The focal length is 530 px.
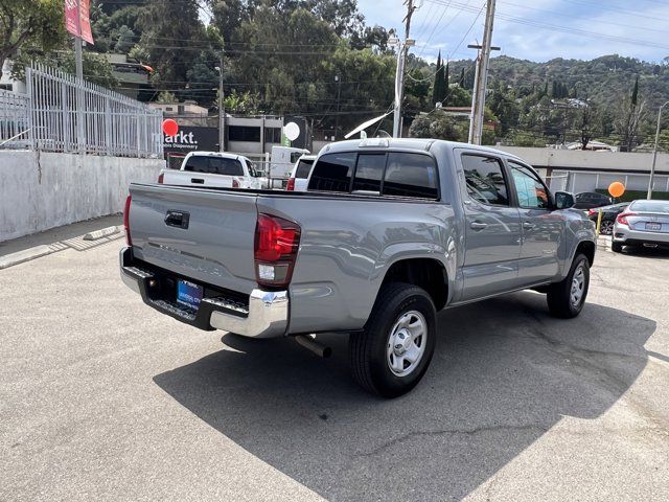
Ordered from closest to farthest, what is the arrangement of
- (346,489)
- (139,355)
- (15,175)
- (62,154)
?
(346,489), (139,355), (15,175), (62,154)

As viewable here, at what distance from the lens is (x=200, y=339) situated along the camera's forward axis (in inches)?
202

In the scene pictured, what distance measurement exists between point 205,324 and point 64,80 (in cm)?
1014

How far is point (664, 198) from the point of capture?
142 feet

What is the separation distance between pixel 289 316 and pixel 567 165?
4624cm

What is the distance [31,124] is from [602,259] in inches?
489

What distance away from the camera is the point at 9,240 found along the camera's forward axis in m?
9.68

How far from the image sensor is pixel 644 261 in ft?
39.9

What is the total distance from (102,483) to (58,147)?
10403 millimetres

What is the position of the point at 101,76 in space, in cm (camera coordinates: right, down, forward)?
(-2451, -1834, 5616)

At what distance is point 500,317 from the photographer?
21.5 feet

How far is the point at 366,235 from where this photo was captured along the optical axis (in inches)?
142

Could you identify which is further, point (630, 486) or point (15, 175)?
point (15, 175)

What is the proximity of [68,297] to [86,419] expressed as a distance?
3.42 m

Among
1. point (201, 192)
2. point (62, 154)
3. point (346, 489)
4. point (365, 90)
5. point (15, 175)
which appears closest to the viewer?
point (346, 489)

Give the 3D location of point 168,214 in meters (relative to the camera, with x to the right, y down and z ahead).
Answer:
(-1.22, -0.26, 3.91)

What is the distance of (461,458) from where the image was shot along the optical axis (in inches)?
128

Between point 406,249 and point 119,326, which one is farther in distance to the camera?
point 119,326

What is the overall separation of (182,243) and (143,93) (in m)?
79.1

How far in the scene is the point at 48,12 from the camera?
48.0 feet

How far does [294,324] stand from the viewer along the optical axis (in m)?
3.37

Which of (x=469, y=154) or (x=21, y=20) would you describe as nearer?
(x=469, y=154)

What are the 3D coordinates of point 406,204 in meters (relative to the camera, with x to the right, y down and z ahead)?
(0.54, -0.35, 4.00)
